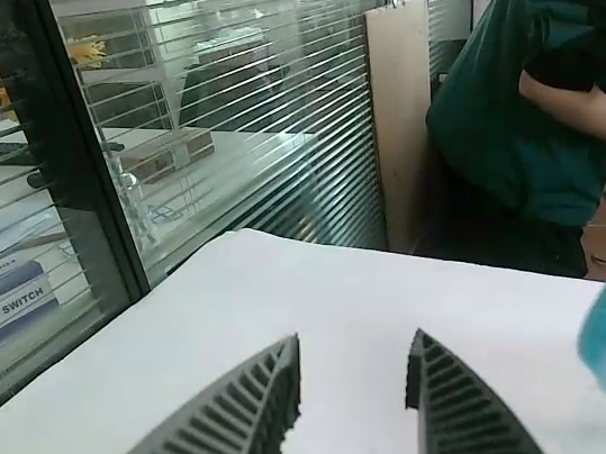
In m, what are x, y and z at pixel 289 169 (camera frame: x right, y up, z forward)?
(-0.027, 0.117, 1.033)

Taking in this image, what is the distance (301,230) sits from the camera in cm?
110.0

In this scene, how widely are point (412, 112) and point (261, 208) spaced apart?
2.249 feet

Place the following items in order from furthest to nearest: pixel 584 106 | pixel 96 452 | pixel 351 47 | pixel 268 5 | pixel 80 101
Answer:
pixel 351 47
pixel 268 5
pixel 584 106
pixel 80 101
pixel 96 452

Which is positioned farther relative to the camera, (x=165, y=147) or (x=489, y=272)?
(x=165, y=147)

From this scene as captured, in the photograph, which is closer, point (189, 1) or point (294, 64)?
point (189, 1)

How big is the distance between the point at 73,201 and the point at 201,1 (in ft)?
1.187

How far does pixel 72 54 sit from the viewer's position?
1.985 ft

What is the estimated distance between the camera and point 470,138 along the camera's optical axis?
0.901 m

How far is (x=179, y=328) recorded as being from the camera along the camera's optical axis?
615 mm

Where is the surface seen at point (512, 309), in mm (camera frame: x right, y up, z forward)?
(232, -92, 552)

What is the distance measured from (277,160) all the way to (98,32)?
421mm

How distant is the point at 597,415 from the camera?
16.34 inches

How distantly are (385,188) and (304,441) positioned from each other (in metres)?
0.954

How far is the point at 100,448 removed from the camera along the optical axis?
46.8 centimetres

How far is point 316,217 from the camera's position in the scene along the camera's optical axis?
1.139 meters

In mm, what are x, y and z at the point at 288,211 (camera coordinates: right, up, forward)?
(-30, 31, 1051)

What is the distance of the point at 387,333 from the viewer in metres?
0.548

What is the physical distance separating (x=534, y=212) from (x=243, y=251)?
0.518m

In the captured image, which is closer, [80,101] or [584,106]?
[80,101]

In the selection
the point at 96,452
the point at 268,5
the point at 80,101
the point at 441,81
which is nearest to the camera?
the point at 96,452

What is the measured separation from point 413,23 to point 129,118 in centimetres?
96.4

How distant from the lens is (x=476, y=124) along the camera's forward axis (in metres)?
0.879
